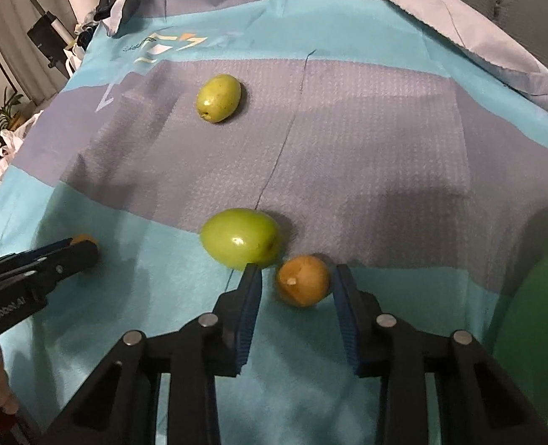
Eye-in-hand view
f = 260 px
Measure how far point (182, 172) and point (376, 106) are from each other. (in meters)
approx. 0.157 meters
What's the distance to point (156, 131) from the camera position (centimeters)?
approx. 21.1 centimeters
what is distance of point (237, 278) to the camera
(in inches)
approx. 5.7 inches
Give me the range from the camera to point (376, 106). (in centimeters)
approx. 17.0 centimeters
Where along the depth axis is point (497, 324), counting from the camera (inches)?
approx. 3.9 inches
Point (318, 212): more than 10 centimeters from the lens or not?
yes
